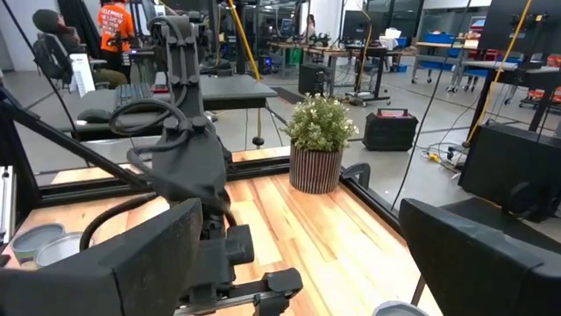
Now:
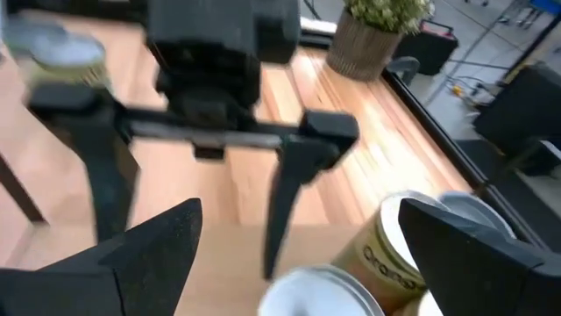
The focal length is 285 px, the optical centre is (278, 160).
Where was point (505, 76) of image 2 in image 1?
[468, 136]
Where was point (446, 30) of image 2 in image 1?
[402, 112]
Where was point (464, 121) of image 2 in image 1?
[451, 184]
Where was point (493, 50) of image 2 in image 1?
[451, 115]
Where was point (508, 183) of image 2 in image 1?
[518, 234]
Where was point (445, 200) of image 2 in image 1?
[380, 312]
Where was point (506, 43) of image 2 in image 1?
[459, 107]
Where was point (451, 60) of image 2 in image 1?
[419, 132]
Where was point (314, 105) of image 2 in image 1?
[283, 230]
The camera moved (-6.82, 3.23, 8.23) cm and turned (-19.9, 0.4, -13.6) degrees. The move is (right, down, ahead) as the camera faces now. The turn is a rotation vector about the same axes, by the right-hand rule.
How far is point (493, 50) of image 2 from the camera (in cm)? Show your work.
Match in image 1: (451, 115)
Lens distortion: small
Without the rotation = (451, 115) rotated by (19.9, -0.4, 13.6) degrees = (483, 53)
Parallax in x = 483 - 493 = -10 px
Pixels from centre = 483 - 278 = 205 px
Depth = (focal length * move right - pixels from centre * move ahead) / parallax = (285 * (-6.82) - 205 * 8.23) / (-10) = (-1943.7 - 1687.15) / (-10) = -3630.85 / (-10) = 363.1 cm
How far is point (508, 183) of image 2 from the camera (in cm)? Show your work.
Match in image 1: (518, 234)
Lens distortion: small
Without the rotation = (518, 234) rotated by (19.9, -0.4, 13.6) degrees = (489, 185)
Parallax in x = 489 - 508 = -19 px
Pixels from centre = 489 - 278 = 211 px
Depth = (focal length * move right - pixels from centre * move ahead) / parallax = (285 * (-6.82) - 211 * 8.23) / (-19) = (-1943.7 - 1736.53) / (-19) = -3680.23 / (-19) = 193.7 cm
